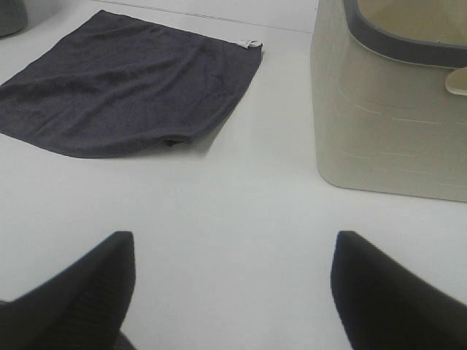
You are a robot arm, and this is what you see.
[request] To point the jaws dead-on at the beige bin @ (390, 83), how much should they move horizontally and vertically in the gripper frame, in meters? Count right and up as positive.
[reply] 0.140, 0.022
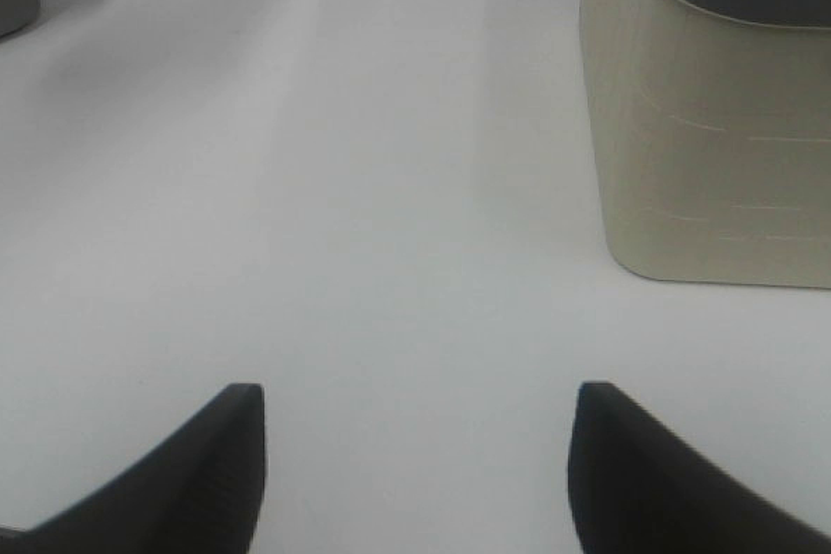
[request] To point the jaws dead-on at the beige bin @ (722, 45), how much should they move horizontally and vertically in the gripper frame, in meters? Count right and up as positive.
[reply] 0.136, 0.047
